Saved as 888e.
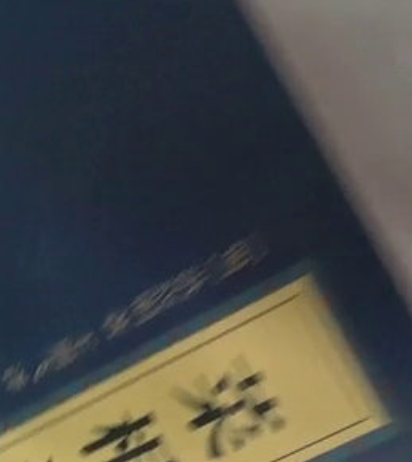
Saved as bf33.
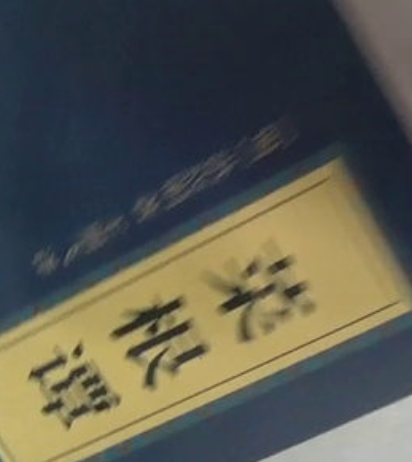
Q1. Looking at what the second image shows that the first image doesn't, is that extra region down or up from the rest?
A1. down

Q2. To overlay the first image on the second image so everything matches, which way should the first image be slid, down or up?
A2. up

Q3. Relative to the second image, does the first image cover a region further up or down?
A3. up

